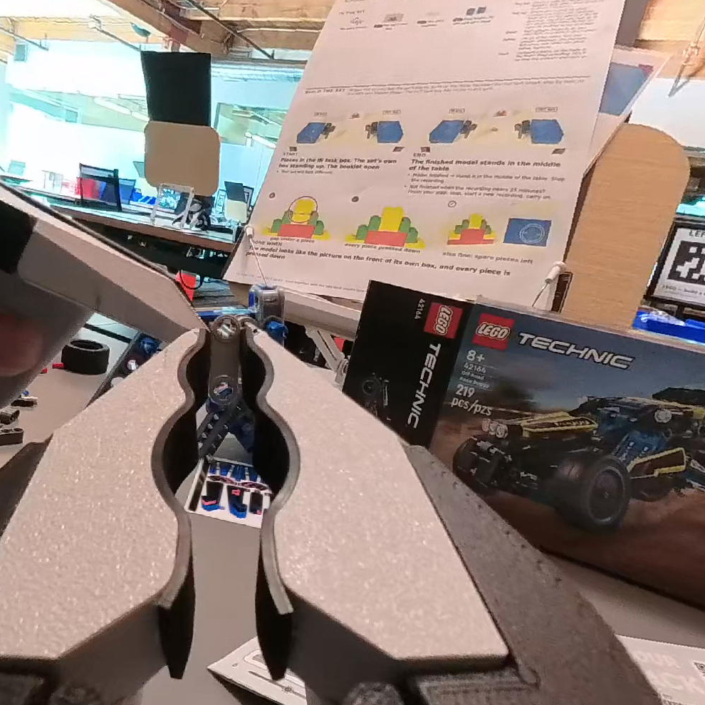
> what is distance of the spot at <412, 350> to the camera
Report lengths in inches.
15.7
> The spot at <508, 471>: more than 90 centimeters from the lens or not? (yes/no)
No
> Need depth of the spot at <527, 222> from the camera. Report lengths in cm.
51.6
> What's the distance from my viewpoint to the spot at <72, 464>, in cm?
8.1
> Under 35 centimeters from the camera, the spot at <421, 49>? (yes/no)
No
